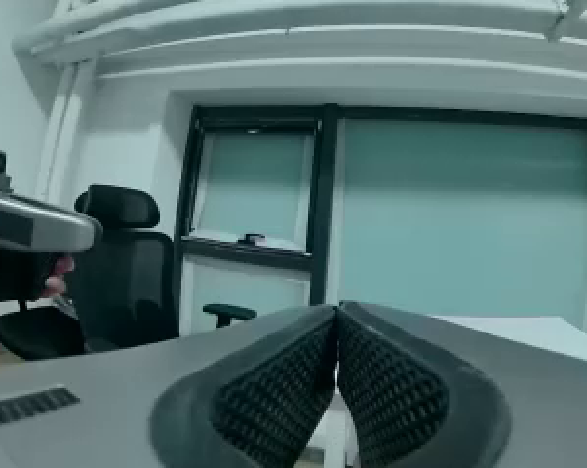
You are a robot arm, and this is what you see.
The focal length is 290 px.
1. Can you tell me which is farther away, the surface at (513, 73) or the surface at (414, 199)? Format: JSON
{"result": "surface at (414, 199)"}
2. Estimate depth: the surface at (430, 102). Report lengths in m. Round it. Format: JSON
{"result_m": 1.4}
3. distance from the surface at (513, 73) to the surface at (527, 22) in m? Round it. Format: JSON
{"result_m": 0.3}
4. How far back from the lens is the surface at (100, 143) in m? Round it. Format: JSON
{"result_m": 1.8}
